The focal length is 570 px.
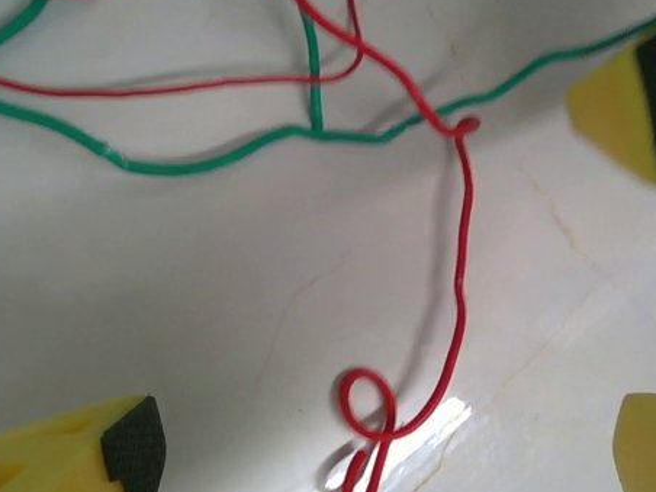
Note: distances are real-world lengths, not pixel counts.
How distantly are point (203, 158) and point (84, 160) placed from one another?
0.029 metres

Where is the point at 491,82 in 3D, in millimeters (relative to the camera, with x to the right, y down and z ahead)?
(59, -59, 199)

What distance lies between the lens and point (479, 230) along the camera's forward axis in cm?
18.8

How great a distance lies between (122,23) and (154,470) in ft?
0.376

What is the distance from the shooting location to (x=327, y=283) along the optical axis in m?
0.166

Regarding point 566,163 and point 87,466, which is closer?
point 87,466

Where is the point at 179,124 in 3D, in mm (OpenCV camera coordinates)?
(-40, -33, 156)

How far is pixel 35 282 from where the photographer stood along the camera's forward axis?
0.139 m

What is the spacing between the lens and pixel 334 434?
0.528 feet

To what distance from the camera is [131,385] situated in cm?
14.4

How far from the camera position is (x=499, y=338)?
18.6 cm

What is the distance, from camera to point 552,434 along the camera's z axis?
188 mm

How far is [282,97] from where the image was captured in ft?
0.552

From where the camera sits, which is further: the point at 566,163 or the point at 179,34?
the point at 566,163

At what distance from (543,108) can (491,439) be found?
0.120m

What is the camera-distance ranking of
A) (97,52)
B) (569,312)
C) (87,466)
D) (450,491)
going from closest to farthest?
1. (87,466)
2. (97,52)
3. (450,491)
4. (569,312)

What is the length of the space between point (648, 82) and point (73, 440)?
13.1 cm

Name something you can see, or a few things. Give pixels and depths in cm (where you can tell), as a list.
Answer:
- white table (205,301): 15.3 cm
- red cable (463,241)
